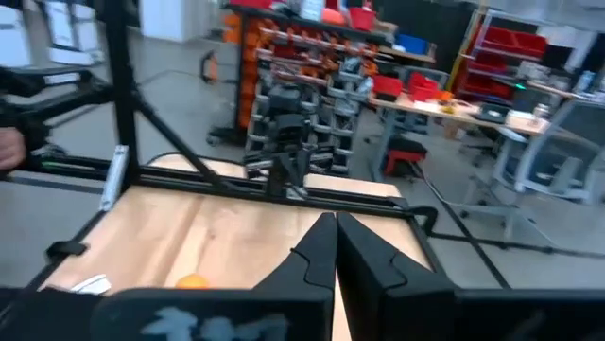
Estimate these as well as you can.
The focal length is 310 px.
- Distance of the point at x=317, y=60 from the lens, in m?
- approx. 2.10 m
- Measured from the camera, is the point at x=517, y=29 farther than the point at x=563, y=152? Yes or no?
- yes
- I wonder if the point at x=513, y=162 is further away from the camera than the point at x=352, y=224. Yes or no?
- yes
- What's the camera depth reading for the point at x=328, y=81, in m?
- approx. 2.17 m
- Give the depth of the point at x=154, y=188 relative to the camera. I need it in m.
- approx. 0.75 m
- Distance between the point at x=328, y=81 and the point at x=154, y=188 please
I need it in m.
- approx. 1.67 m
- Could you tell me how far apart the point at x=317, y=60 and the point at x=513, y=162 really are, in m?
- approx. 1.59 m
